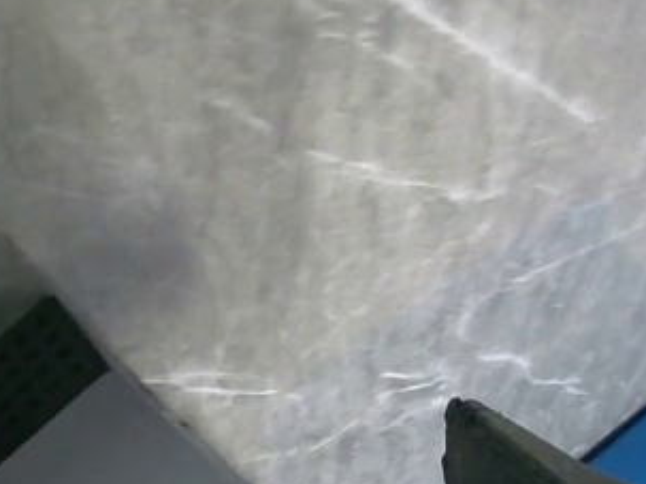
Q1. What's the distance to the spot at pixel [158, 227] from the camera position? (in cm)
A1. Roughly 17.4 centimetres from the viewpoint.

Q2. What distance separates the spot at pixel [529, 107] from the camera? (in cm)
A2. 24.3 centimetres or so.

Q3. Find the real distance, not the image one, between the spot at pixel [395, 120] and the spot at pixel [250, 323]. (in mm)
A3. Straight line: 61 millimetres.

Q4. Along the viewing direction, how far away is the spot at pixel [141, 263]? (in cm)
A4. Roughly 17.6 centimetres from the viewpoint.

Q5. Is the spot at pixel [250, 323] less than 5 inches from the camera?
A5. Nope

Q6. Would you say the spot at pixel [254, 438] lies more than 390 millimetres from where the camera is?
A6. Nope

